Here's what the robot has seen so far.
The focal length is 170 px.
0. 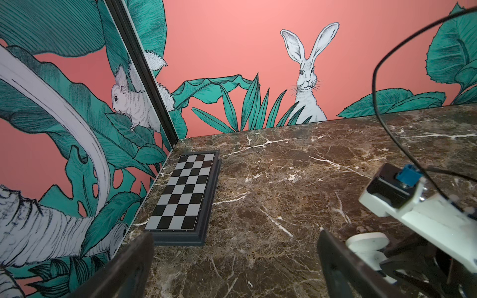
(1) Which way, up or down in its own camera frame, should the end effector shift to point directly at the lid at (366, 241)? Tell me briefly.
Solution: Needs to go down.
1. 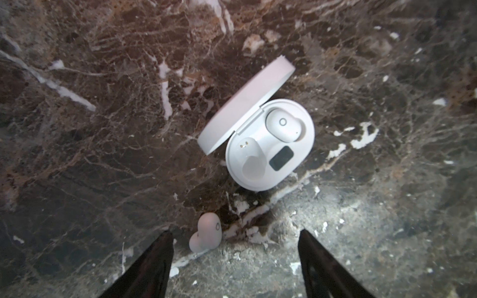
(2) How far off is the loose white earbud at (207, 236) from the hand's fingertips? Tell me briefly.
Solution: It measures 2.2 cm.
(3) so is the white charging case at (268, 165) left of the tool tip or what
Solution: no
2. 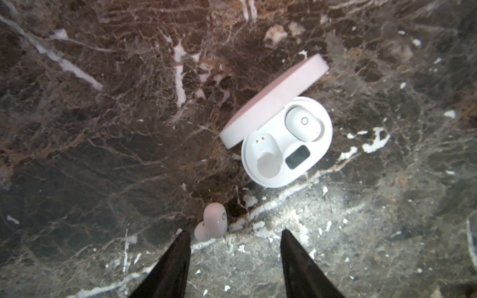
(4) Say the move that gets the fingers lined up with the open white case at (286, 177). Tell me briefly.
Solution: 3.4 cm right and 2.4 cm up, then it's aligned.
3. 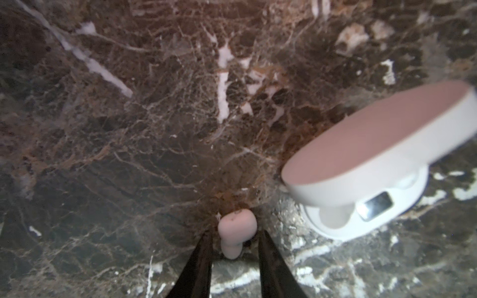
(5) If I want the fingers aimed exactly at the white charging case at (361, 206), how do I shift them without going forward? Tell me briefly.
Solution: Slide 6.0 cm right and 2.9 cm up.
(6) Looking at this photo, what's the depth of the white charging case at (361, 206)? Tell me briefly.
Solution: Looks like 7.7 cm.
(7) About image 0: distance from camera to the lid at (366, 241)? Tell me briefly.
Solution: 25.2 cm from the camera.
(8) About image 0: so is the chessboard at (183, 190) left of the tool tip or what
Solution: yes
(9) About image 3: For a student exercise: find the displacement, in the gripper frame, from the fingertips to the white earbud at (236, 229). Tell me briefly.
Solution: I'd say 0.3 cm right, 0.6 cm up and 0.2 cm forward.
